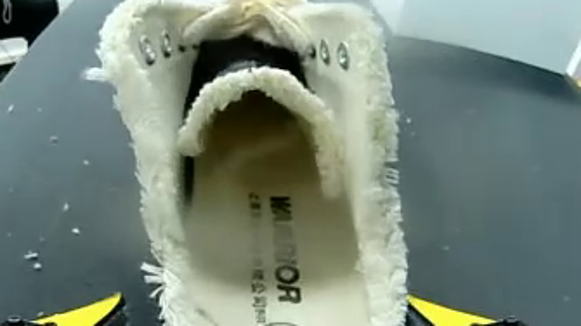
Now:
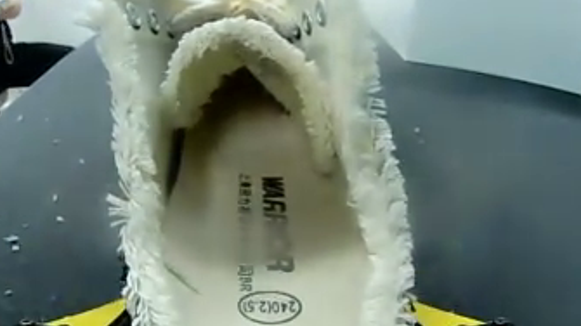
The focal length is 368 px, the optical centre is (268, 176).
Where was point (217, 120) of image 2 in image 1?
[226, 136]
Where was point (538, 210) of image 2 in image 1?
[519, 209]
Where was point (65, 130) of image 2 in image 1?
[62, 125]
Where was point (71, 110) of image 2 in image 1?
[66, 98]
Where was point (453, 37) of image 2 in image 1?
[446, 14]
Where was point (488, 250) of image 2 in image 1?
[472, 251]
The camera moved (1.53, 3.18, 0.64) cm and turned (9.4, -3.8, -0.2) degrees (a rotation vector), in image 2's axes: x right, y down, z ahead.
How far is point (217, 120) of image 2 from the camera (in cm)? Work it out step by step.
Match in image 1: (226, 136)
Lens distortion: small
Without the rotation = (226, 136) rotated by (-9.4, 3.8, 0.2) degrees = (251, 197)
Shift in y = 197 − 120 = 77 px
Pixels from centre = 197 − 176 = 21 px
Depth = (focal length × move down − pixels from centre × move ahead) ÷ shift = (368 × 3.18 − 21 × 0.64) ÷ 77 = (1170.24 − 13.44) ÷ 77 = 1156.8 ÷ 77 = 15.0 cm
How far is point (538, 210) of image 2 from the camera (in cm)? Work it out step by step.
Match in image 1: (519, 209)
Lens distortion: too large to triangulate
Depth by eye ≈ 16.9 cm
